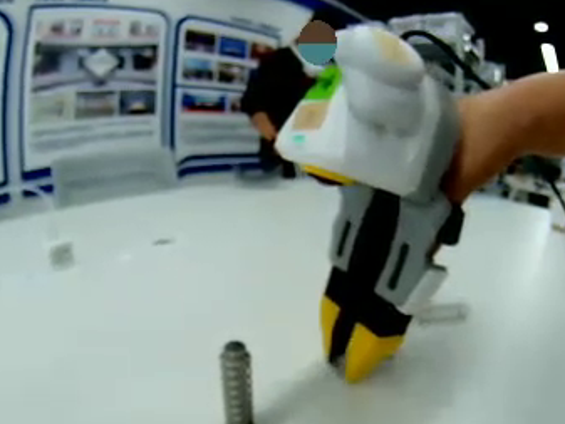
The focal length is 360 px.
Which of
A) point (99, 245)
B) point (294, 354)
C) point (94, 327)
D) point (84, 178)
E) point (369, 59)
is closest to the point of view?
point (369, 59)

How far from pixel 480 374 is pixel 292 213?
58.5 cm

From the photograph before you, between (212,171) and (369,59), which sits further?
(212,171)

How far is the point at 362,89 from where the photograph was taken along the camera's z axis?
13.5 centimetres

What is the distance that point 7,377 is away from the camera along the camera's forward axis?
0.186m

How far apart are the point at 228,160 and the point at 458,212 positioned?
2572 mm

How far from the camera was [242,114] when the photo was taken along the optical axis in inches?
105.41

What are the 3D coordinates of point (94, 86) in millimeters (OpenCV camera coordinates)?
(-1117, -808, 1853)

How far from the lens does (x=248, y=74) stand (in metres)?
2.649

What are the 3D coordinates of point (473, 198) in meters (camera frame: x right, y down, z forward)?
(0.795, -0.086, 1.348)

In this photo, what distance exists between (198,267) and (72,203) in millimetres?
739

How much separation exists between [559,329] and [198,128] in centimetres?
243.9

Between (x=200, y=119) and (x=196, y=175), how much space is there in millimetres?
397

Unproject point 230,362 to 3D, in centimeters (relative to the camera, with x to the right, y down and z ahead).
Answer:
(-2.5, 6.9, 15.4)

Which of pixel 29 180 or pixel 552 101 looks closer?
pixel 552 101

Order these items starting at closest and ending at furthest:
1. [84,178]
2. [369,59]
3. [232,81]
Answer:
[369,59], [84,178], [232,81]

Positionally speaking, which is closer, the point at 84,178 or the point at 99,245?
the point at 99,245

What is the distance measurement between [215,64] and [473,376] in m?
2.596

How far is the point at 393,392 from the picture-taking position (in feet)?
0.663

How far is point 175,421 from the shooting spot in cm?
17.3

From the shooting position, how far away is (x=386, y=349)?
19.7cm

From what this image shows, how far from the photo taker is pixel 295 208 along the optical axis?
84.7 cm

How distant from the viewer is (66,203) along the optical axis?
922 mm
